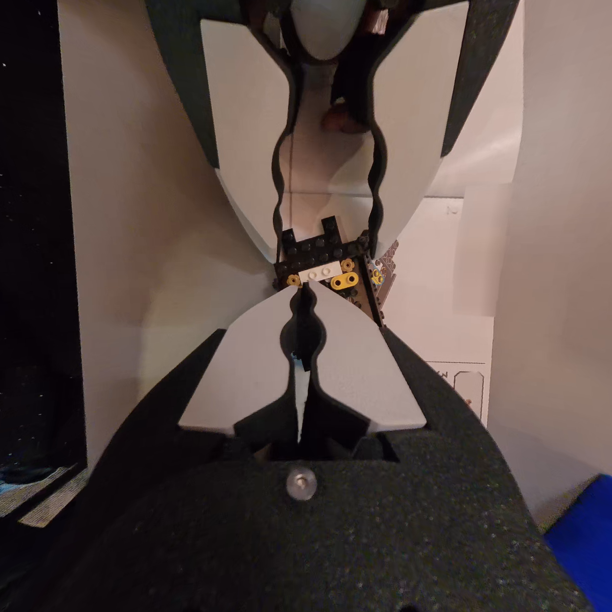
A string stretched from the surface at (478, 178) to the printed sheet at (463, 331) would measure 9 cm.
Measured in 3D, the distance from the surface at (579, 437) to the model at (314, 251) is 20 cm.
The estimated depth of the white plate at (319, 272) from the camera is 14 cm.
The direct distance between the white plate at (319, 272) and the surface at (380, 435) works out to 10 cm.
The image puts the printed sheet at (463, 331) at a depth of 15 cm.
